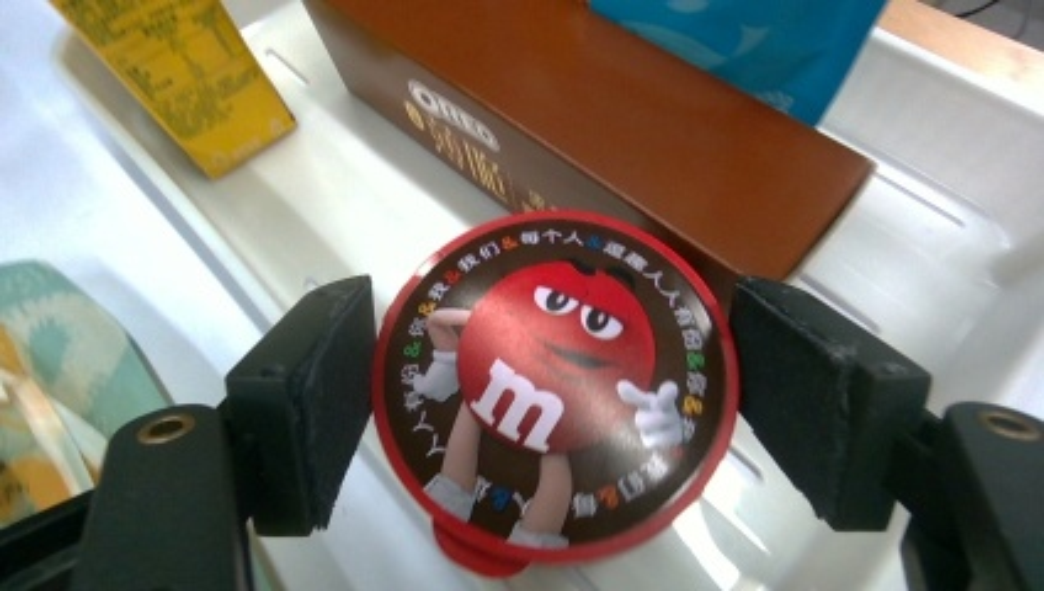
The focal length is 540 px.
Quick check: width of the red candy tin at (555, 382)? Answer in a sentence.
A grasp on the red candy tin at (555, 382) requires a jaw opening of about 5.8 centimetres.

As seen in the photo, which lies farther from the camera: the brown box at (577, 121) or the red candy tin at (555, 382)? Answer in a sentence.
As for the brown box at (577, 121) and the red candy tin at (555, 382), the farther away is the brown box.

